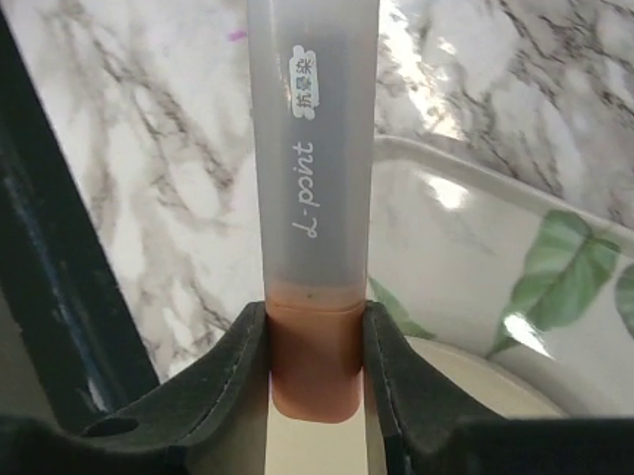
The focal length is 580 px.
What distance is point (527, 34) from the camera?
0.703 ft

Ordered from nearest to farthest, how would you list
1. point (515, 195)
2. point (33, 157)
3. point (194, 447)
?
1. point (194, 447)
2. point (515, 195)
3. point (33, 157)

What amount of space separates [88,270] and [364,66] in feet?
1.062

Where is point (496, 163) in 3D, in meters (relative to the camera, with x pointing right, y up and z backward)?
(0.073, 0.030, -0.229)

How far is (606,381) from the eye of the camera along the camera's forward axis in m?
0.214

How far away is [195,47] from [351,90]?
221 millimetres

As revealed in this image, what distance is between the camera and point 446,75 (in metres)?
0.234

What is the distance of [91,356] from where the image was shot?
395 millimetres

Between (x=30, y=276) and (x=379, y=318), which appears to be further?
(x=30, y=276)

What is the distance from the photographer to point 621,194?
0.677 ft

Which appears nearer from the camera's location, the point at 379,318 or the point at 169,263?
the point at 379,318

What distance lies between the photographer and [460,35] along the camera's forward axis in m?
0.228

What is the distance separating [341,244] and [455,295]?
0.444ft

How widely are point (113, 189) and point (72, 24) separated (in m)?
0.101

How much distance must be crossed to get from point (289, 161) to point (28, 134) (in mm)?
340

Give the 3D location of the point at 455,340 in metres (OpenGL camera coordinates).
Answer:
(0.060, -0.044, -0.245)

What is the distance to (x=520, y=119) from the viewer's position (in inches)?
8.71

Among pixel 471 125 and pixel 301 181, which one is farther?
pixel 471 125

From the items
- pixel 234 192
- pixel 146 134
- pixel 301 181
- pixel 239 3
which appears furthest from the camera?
pixel 146 134

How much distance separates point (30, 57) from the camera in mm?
376

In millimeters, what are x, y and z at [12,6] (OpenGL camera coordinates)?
(-195, 148, -376)

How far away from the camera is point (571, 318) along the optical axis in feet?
0.714

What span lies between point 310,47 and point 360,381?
0.266 feet
